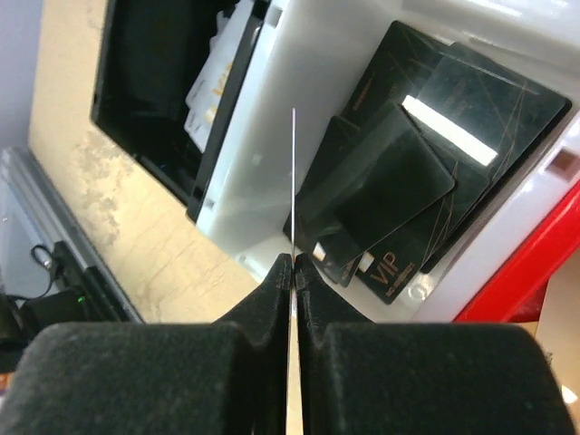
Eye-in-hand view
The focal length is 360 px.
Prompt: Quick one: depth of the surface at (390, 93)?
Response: 0.180 meters

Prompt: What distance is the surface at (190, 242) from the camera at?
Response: 0.321 meters

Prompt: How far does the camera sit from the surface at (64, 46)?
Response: 0.403 meters

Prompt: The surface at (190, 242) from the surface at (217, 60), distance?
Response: 0.156 meters

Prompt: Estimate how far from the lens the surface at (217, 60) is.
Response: 0.243 meters

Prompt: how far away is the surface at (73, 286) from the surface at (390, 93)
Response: 0.453 meters

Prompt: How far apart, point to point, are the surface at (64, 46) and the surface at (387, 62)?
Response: 0.402 meters

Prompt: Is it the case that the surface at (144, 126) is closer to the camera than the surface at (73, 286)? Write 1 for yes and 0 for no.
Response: 1

